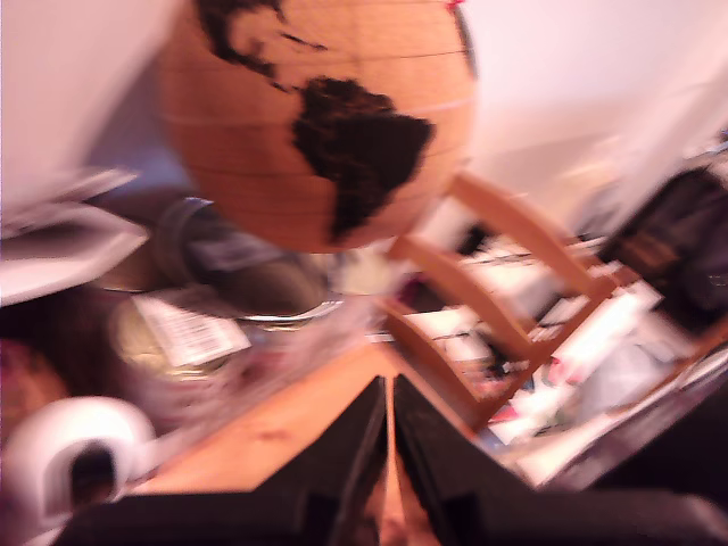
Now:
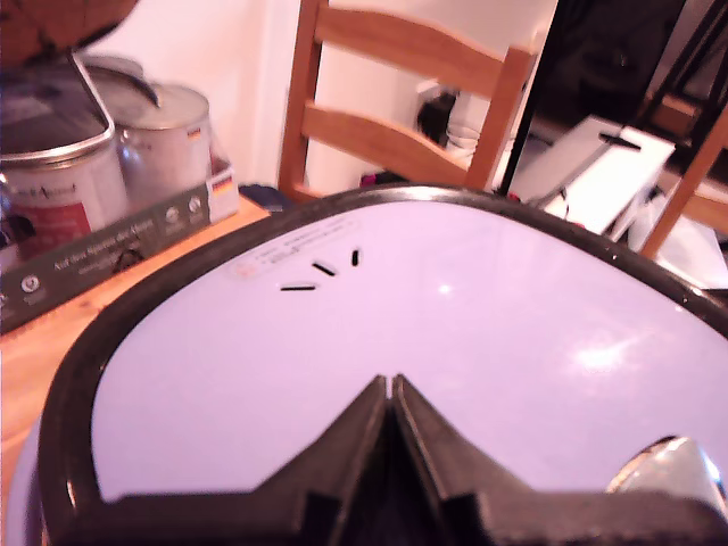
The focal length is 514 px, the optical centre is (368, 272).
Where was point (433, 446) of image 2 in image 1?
on the gripper
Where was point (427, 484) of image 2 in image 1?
on the gripper
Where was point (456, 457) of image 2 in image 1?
on the gripper
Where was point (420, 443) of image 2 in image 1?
on the gripper
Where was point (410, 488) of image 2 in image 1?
on the gripper
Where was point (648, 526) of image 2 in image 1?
on the gripper
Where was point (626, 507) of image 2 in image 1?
on the gripper
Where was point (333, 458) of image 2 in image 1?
on the gripper
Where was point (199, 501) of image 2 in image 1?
on the gripper
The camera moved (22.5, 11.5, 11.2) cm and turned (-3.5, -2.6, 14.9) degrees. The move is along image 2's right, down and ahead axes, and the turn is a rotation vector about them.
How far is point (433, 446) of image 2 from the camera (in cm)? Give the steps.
Same point in image 1: it moves with the camera, so can't triangulate
Depth ≈ 9.2 cm
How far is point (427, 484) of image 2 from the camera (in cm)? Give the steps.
Same point in image 1: it moves with the camera, so can't triangulate
Depth ≈ 8.3 cm
